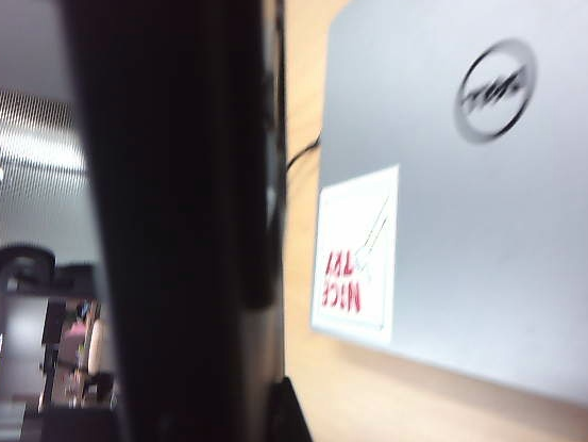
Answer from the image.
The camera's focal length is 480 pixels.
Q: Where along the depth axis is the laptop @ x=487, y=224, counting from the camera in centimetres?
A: 18.8
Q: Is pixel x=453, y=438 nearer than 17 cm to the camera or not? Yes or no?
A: no
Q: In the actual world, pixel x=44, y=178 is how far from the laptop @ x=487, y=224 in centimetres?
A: 447.2
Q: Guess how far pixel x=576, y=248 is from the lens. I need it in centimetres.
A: 15.2
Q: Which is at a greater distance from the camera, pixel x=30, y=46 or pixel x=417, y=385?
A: pixel x=30, y=46
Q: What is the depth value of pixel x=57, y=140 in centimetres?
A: 411.0
